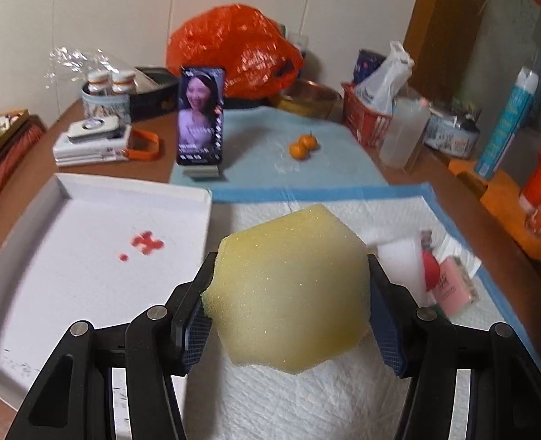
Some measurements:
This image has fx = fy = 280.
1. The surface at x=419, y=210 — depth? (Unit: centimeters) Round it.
Around 46 cm
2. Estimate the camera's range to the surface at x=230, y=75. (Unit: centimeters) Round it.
Around 55 cm
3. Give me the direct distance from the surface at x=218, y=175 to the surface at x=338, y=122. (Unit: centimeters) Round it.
Around 43 cm
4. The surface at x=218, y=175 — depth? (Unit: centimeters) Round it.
Around 44 cm
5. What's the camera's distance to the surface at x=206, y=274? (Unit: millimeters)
Around 98 mm
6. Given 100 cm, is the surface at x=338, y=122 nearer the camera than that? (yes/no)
Yes
